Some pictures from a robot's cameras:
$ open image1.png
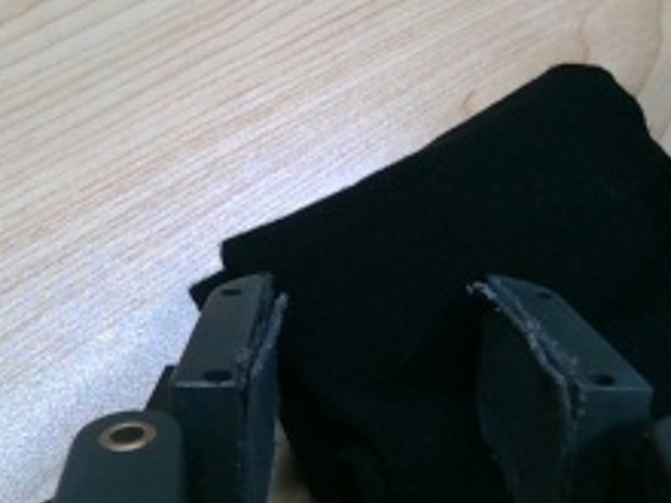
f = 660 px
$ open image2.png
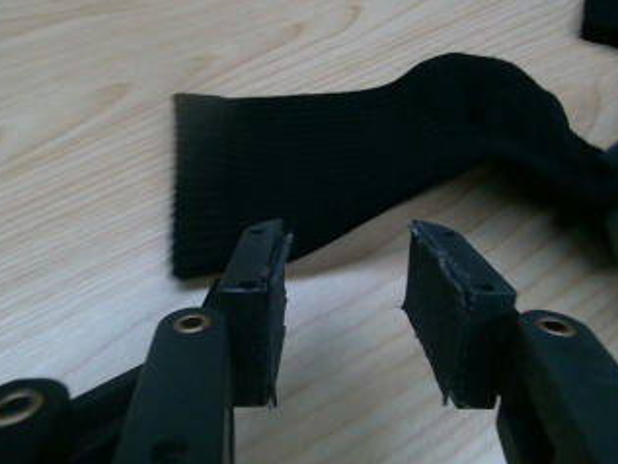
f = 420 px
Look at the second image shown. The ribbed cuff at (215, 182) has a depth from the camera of 140 mm.
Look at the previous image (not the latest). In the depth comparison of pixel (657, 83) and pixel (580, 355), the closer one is pixel (580, 355).
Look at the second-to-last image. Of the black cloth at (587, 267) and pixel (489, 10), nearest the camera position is the black cloth at (587, 267).
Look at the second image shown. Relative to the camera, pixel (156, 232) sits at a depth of 140 mm.
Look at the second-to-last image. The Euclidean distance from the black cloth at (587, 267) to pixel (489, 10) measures 118 mm.
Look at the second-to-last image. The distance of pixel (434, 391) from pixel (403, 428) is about 8 mm.
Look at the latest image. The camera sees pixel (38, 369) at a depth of 117 mm.
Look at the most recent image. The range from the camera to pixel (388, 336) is 130 mm.
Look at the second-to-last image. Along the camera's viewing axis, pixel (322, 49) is 176 mm out.
